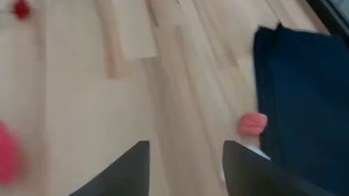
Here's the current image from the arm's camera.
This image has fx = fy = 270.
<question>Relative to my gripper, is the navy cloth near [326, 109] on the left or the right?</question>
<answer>right</answer>
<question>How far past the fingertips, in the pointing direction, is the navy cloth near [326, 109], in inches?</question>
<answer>7.1 in</answer>
